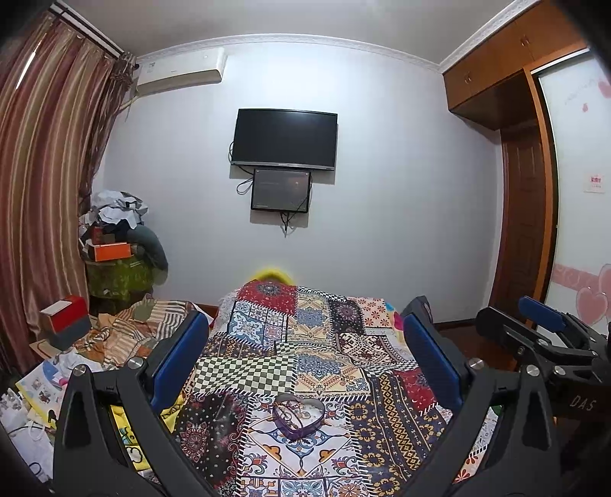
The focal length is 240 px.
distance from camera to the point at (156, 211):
156 centimetres
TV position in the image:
(285, 140)
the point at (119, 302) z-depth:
119 centimetres
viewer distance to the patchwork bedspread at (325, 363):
53 centimetres
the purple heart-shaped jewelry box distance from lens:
35 centimetres
